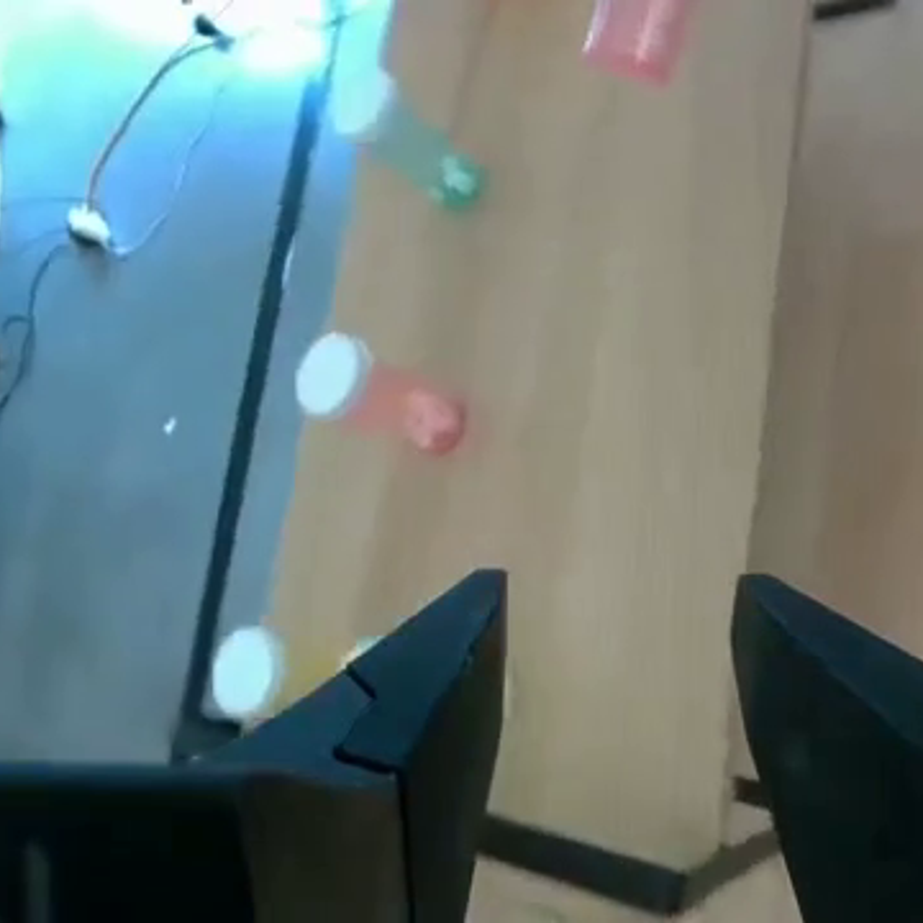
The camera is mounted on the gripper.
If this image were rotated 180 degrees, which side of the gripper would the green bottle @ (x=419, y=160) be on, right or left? Right.
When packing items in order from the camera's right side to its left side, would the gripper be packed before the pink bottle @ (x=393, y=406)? Yes.
